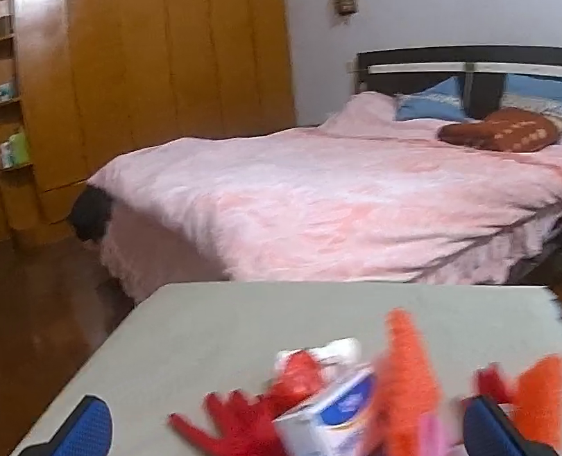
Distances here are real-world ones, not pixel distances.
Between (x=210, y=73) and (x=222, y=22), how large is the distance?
0.475 m

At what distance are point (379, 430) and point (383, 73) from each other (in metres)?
2.973

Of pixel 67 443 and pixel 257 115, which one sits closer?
pixel 67 443

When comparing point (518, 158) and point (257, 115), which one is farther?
point (257, 115)

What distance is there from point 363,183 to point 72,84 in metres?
2.576

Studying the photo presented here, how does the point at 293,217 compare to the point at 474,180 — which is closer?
the point at 293,217

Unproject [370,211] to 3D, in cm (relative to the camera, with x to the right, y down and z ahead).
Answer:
(18.8, -3.8, 88.8)

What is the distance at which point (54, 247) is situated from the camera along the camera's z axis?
275.9 centimetres

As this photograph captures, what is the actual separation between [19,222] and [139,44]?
64.87 inches

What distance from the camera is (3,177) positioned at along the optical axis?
2.754 metres

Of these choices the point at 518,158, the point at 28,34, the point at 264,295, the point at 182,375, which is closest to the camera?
the point at 182,375

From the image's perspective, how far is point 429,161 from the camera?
1.355 meters

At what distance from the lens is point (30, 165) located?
9.216 ft

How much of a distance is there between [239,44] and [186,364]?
3.483 meters

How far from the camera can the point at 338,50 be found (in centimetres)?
327.3

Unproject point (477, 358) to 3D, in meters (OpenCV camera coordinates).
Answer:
(0.208, 0.133, 0.401)

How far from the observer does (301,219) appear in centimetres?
83.8

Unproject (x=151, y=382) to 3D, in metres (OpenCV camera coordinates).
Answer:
(-0.141, 0.164, 0.424)

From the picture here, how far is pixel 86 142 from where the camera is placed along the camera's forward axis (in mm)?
2889

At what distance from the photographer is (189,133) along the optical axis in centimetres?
337.7

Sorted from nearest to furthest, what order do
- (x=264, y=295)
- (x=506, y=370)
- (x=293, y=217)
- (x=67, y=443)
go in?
(x=67, y=443) → (x=506, y=370) → (x=264, y=295) → (x=293, y=217)

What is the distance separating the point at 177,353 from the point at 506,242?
0.972 metres

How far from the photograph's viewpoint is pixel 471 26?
7.451ft
